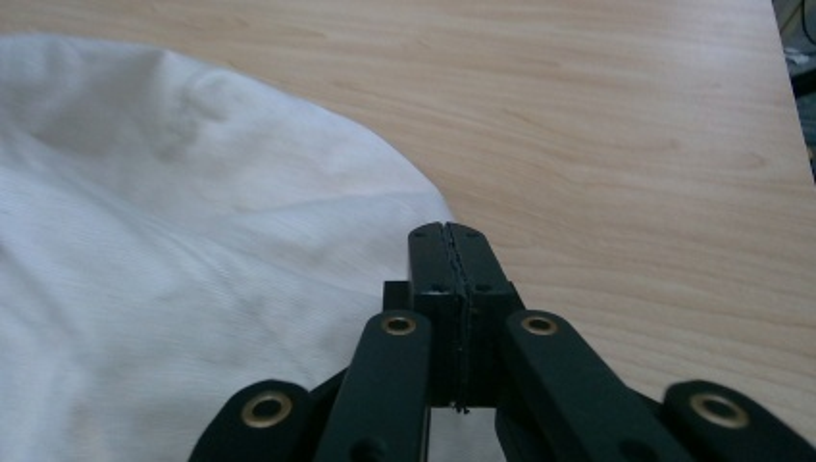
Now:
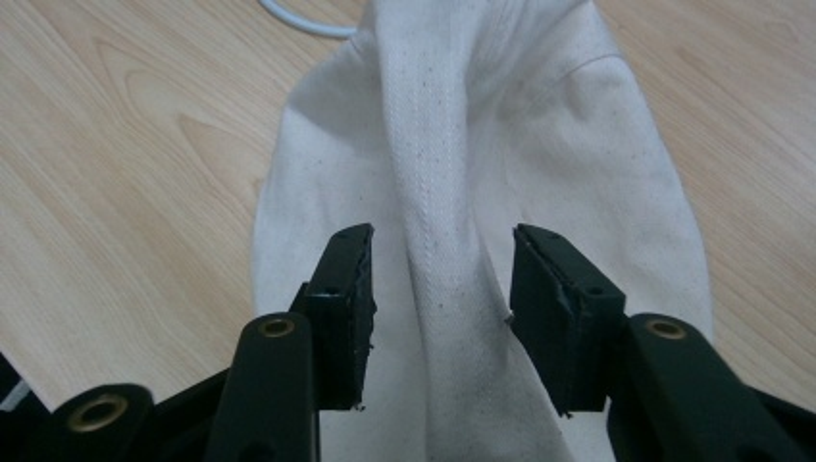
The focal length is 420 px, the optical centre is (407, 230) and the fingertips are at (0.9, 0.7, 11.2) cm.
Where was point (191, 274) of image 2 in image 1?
out of view
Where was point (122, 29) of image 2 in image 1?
out of view
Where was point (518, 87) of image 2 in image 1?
[155, 129]
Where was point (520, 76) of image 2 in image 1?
[149, 121]
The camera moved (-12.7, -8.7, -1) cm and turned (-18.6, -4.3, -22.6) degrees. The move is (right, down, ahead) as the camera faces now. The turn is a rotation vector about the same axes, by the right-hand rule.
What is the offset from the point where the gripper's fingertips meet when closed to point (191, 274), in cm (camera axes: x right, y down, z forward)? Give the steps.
Match in image 1: out of view, so can't triangulate
Depth by eye ~ 19.7 cm
Right of the camera = (x - centre x) * depth / focal length = (191 - 407) * 19.7 / 420 = -10.1 cm
Down from the camera = (y - centre y) * depth / focal length = (274 - 230) * 19.7 / 420 = 2.1 cm
Offset = (right, down, depth) - fingertips = (-10.1, 2.1, 19.7) - (0.9, 0.7, 11.2) = (-11.0, 1.4, 8.5) cm
Between the fingers? no
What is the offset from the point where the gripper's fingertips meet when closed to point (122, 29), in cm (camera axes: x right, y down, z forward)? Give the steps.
Match in image 1: out of view, so can't triangulate
Depth by eye ~ 23.5 cm
Right of the camera ~ -16.1 cm
Down from the camera ~ -11.4 cm
Offset = (right, down, depth) - fingertips = (-16.1, -11.4, 23.5) - (0.9, 0.7, 11.2) = (-17.0, -12.1, 12.3) cm
Between the fingers? no
